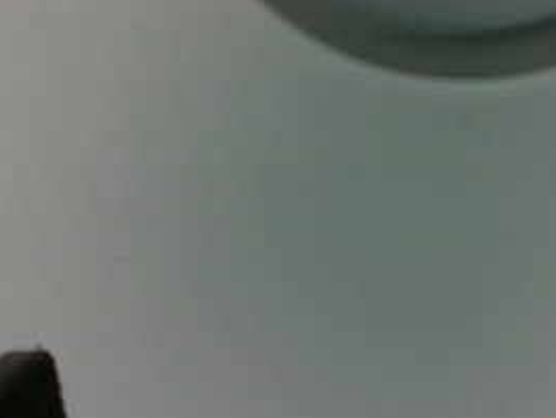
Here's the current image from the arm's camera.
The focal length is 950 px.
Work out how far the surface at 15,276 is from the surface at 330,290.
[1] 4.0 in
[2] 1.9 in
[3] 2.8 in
[1] 4.0 in
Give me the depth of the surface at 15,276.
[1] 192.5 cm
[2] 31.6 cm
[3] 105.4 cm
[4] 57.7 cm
[2] 31.6 cm
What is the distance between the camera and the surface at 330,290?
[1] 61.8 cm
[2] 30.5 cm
[2] 30.5 cm
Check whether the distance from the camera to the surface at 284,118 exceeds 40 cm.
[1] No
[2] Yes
[1] No
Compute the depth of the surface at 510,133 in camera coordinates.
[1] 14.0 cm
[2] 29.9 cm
[2] 29.9 cm
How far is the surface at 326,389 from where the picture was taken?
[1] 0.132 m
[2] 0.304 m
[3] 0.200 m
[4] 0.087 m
[2] 0.304 m
